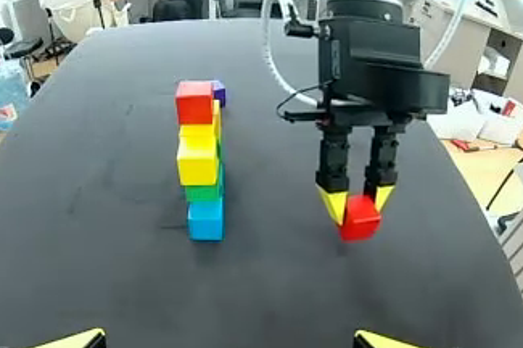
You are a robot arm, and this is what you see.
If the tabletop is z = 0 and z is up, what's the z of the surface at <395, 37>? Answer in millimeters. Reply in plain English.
The surface at <395, 37> is 197 mm above the tabletop.
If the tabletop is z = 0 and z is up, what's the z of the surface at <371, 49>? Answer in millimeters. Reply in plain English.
The surface at <371, 49> is 187 mm above the tabletop.
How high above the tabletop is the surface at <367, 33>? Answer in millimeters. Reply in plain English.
The surface at <367, 33> is 197 mm above the tabletop.
